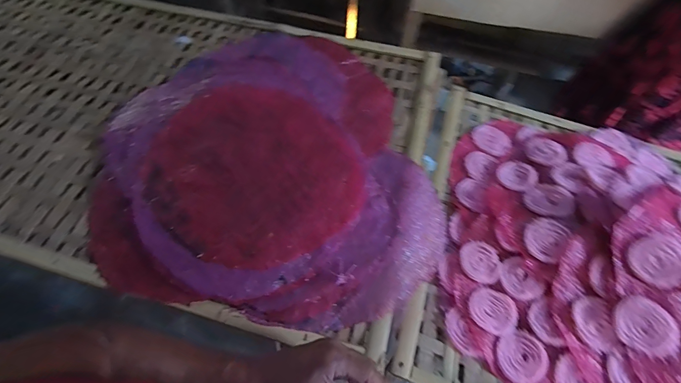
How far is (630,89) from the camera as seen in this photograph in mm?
1127

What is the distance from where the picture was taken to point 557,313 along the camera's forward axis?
510 mm

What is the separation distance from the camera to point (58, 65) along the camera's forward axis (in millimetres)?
689

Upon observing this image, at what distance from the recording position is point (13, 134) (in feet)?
1.98

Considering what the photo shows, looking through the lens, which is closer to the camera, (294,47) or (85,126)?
(85,126)

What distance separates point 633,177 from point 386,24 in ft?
4.85

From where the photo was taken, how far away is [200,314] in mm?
468

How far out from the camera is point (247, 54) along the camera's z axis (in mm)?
700

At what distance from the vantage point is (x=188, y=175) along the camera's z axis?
54.1cm

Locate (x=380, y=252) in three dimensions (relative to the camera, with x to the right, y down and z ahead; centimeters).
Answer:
(6.2, 9.4, 51.3)

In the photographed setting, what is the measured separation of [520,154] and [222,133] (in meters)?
0.57

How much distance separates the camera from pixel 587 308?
0.50 m

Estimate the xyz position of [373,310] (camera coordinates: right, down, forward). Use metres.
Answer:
(0.048, 0.173, 0.485)

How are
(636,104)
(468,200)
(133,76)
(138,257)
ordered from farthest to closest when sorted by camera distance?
(636,104)
(133,76)
(468,200)
(138,257)

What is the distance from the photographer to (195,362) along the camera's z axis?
0.37 meters

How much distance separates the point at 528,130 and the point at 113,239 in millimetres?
790

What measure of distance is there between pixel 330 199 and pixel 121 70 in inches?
21.14

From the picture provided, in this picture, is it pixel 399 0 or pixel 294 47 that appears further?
pixel 399 0

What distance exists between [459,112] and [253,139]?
0.45m

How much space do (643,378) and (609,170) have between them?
0.35m

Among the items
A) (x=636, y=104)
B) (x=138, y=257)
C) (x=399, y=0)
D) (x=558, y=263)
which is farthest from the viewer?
(x=399, y=0)

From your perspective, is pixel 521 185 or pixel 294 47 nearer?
pixel 521 185

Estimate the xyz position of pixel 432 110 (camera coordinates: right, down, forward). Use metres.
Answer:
(0.175, -0.156, 0.635)
